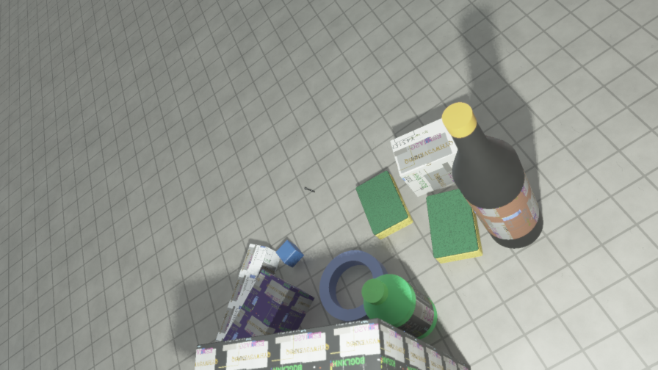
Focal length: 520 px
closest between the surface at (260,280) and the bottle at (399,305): The bottle at (399,305)
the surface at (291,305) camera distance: 81 cm
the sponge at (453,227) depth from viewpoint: 75 cm
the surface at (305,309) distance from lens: 84 cm
